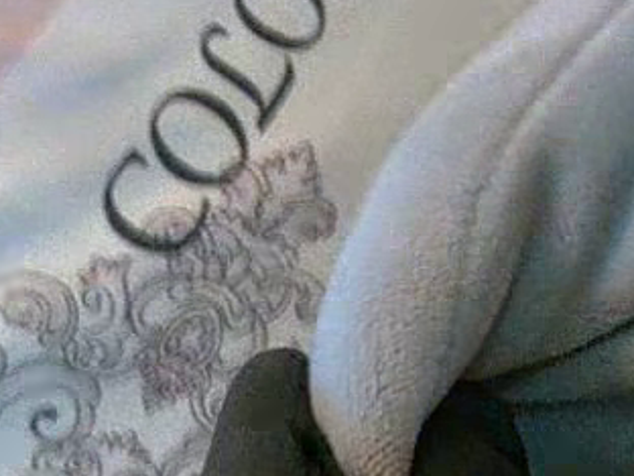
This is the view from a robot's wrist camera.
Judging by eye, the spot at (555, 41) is 8.4 centimetres from the camera.
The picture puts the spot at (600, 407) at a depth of 9.1 centimetres.
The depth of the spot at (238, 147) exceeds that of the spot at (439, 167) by 36.5 centimetres.
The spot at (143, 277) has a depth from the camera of 41.1 centimetres.
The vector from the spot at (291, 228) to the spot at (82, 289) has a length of 11.0 centimetres.
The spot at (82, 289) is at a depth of 40.3 centimetres.
